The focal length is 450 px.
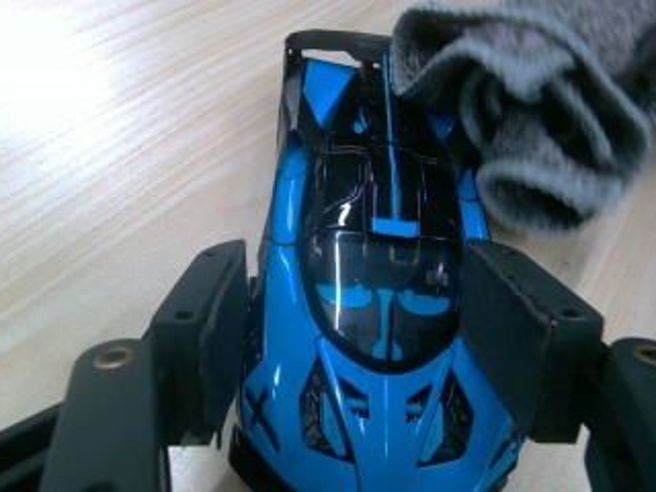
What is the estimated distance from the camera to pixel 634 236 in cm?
16.4

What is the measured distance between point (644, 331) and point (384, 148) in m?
0.105

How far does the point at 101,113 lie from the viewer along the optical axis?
170mm

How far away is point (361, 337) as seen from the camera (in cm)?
10.4

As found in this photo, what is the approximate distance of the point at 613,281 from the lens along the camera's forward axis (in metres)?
0.152

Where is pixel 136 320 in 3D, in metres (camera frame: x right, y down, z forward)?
(-0.054, 0.021, 0.124)

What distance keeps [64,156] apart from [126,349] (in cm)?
12.2

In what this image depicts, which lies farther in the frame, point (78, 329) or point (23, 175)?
point (23, 175)

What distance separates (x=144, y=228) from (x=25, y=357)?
4.9 cm

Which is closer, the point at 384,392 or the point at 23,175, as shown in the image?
the point at 384,392

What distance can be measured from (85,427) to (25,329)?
88 millimetres

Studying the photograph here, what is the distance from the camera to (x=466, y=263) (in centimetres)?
9.3

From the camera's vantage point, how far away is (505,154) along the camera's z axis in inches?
4.55

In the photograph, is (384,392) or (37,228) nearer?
(384,392)

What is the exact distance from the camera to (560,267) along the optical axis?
15.2cm

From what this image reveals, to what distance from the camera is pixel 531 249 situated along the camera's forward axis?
15.4cm

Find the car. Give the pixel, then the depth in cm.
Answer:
[372, 308], 10.2 cm

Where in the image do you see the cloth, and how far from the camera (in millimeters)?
(536, 113), 116 millimeters

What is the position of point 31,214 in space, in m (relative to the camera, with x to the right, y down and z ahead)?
(-0.096, -0.010, 0.140)
